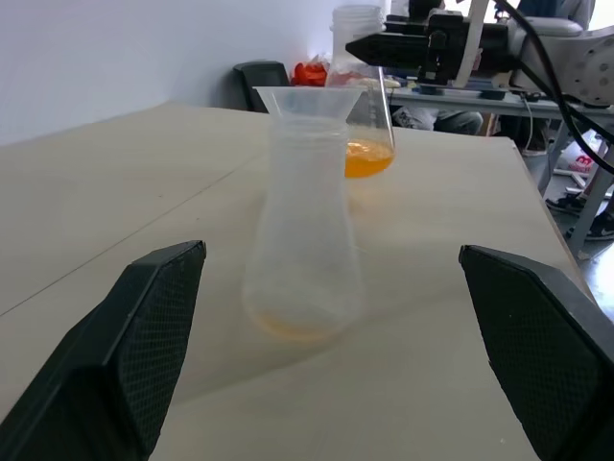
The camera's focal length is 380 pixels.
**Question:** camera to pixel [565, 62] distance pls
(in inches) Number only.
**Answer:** 11.3

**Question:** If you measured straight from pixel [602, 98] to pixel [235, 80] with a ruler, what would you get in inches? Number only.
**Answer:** 35.1

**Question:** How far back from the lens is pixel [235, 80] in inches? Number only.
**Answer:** 39.7

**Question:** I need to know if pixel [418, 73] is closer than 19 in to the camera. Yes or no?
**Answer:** Yes

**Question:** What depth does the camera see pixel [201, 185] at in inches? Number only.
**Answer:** 18.4

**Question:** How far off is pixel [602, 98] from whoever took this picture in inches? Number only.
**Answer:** 11.0

